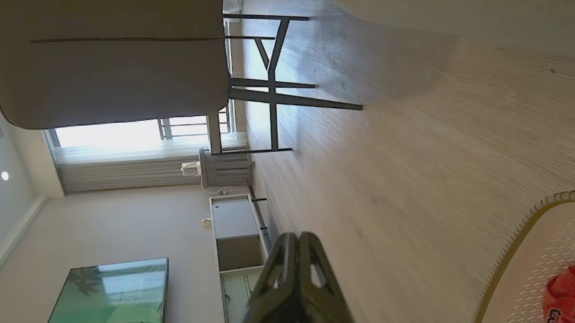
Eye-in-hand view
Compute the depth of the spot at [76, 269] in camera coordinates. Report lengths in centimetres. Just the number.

285.2

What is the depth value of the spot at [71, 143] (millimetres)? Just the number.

4127

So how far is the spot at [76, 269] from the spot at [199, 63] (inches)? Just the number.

106.3

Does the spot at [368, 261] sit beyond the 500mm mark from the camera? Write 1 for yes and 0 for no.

1

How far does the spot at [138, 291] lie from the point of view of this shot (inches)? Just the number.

103.4

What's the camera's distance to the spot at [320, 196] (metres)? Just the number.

1.633

